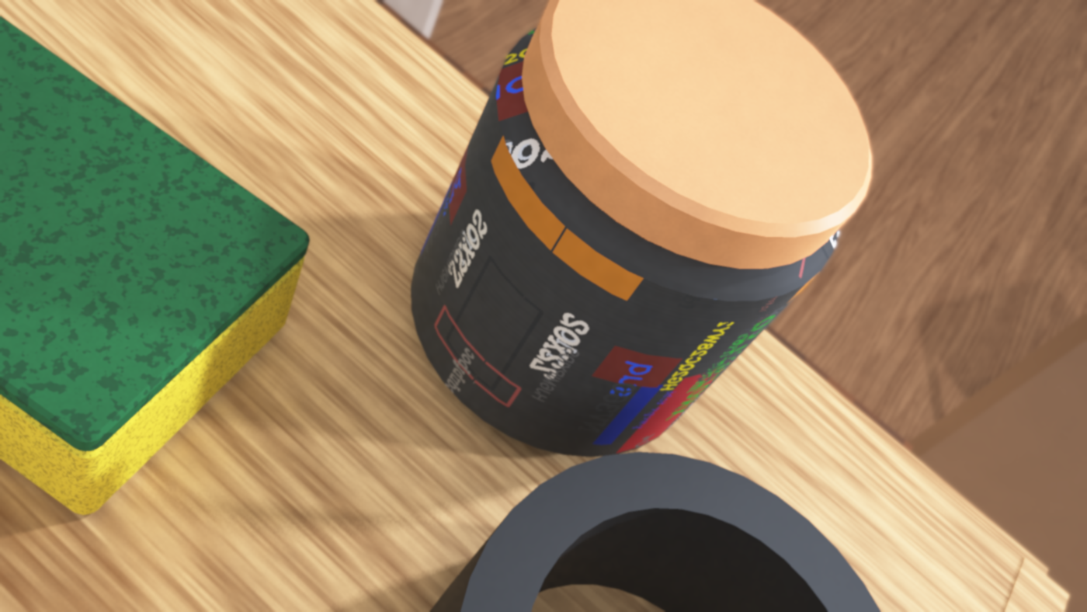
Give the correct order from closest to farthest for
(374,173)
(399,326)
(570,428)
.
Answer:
(570,428)
(399,326)
(374,173)

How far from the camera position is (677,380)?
0.801 ft

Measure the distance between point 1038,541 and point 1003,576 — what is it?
1.464 meters

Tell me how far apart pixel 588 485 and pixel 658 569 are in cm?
4.4

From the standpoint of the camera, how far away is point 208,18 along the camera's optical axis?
322 millimetres

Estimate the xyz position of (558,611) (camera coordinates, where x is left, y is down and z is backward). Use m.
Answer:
(-0.004, 0.076, -0.251)

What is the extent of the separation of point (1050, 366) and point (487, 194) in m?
1.401

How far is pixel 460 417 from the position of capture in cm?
27.2

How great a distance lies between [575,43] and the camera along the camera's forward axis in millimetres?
215

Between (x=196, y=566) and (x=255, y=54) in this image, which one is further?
(x=255, y=54)

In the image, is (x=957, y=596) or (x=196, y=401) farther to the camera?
(x=957, y=596)

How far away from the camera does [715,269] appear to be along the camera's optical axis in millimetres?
214

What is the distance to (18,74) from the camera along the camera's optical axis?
23.6cm

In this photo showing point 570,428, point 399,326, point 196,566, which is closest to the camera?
point 196,566

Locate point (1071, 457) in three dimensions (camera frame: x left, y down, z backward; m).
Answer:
(-0.773, 0.222, -1.481)

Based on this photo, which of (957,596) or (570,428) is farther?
(957,596)

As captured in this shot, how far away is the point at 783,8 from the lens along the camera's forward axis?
301.7cm

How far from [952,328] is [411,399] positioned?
2.410 m

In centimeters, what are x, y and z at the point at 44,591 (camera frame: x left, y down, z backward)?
(10.4, 6.0, -21.2)

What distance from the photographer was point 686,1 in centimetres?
23.9

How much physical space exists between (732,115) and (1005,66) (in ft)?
11.510

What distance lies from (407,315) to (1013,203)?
2939mm

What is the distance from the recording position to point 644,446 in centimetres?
28.9
